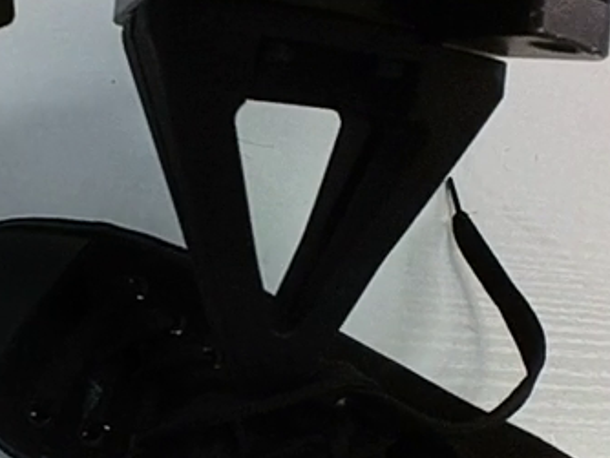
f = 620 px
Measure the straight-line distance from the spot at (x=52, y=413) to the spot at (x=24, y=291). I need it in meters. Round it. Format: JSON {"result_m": 0.04}
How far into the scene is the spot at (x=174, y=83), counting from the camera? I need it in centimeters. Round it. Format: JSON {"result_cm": 9}
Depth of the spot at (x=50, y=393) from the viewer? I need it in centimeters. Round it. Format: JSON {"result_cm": 16}
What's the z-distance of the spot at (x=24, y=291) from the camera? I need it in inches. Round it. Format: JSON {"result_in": 7}
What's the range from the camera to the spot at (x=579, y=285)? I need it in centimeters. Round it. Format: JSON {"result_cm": 23}
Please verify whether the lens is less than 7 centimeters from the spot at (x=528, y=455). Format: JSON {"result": false}
